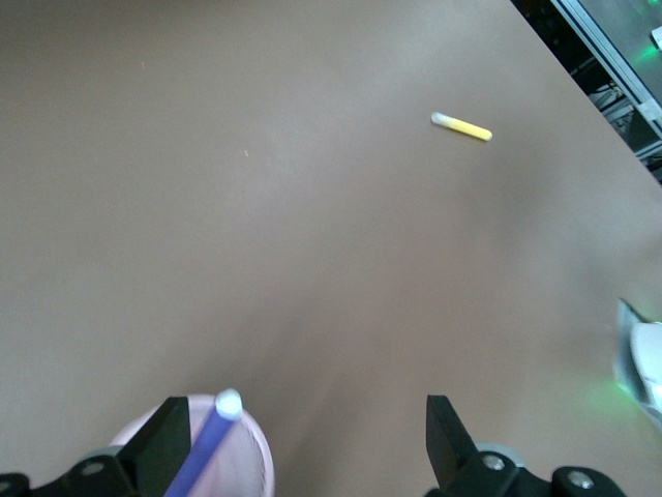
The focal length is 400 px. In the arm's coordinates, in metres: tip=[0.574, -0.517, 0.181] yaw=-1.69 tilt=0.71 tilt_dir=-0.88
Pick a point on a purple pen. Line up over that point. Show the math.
Purple pen: pixel (208, 446)
Spot straight below the gripper: (200, 415)
Gap right in the image ≈ -0.023 m
Gap up in the image ≈ -0.017 m
Image right, in the arm's axes = (cos(yaw), sin(yaw)) = (cos(-1.69), sin(-1.69)) = (-0.119, -0.993)
Image up, in the arm's axes = (-sin(yaw), cos(yaw)) = (0.993, -0.119)
Move = gap right × image right + gap up × image up = -0.023 × (-0.119, -0.993) + (-0.017) × (0.993, -0.119) = (-0.014, 0.025) m
New position = tip + move = (0.574, -0.517) + (-0.014, 0.025) = (0.560, -0.492) m
Distance to move = √((-0.014)² + 0.025²) = 0.029 m
Lined up already (within 0.02 m)? 0.029 ≥ 0.02, so no
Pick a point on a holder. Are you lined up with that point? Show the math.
Holder: pixel (253, 460)
Spot straight below the gripper: (200, 415)
Gap right in the image ≈ 0.024 m
Gap up in the image ≈ -0.029 m
Image right, in the arm's axes = (cos(yaw), sin(yaw)) = (cos(-1.69), sin(-1.69)) = (-0.119, -0.993)
Image up, in the arm's axes = (-sin(yaw), cos(yaw)) = (0.993, -0.119)
Move = gap right × image right + gap up × image up = 0.024 × (-0.119, -0.993) + (-0.029) × (0.993, -0.119) = (-0.032, -0.020) m
New position = tip + move = (0.574, -0.517) + (-0.032, -0.020) = (0.542, -0.537) m
Distance to move = √((-0.032)² + (-0.020)²) = 0.038 m
Lined up (within 0.02 m)? 0.038 ≥ 0.02, so no
